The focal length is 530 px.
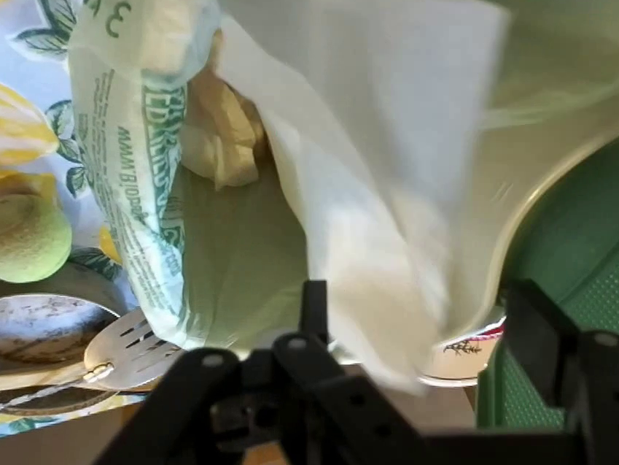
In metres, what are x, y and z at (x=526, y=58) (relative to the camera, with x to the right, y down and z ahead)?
(0.092, -0.074, 0.226)

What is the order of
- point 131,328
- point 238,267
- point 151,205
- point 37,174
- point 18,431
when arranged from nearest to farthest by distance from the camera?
point 151,205 < point 238,267 < point 37,174 < point 131,328 < point 18,431

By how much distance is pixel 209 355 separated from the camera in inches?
4.53

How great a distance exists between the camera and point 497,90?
0.738 feet

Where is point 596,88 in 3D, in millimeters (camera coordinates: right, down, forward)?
(117, -59, 216)

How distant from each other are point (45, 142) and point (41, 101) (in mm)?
33

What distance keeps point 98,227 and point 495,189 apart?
1.148 feet

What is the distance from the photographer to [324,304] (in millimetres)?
145

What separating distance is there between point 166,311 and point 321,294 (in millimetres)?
138

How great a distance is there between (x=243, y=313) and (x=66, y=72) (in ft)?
0.732

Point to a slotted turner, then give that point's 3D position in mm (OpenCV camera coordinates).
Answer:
(130, 348), at (-158, 103, 477)

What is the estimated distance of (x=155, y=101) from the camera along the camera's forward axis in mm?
194

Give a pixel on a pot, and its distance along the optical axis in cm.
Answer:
(26, 330), 52.0 cm

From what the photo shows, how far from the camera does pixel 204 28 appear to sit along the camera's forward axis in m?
0.184

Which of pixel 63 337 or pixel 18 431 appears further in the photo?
pixel 18 431

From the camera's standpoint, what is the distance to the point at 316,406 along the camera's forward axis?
0.312ft

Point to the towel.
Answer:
(386, 89)

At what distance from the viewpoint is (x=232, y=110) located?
36.4 centimetres

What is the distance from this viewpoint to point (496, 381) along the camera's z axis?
11.41 inches

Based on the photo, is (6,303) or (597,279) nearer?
(597,279)
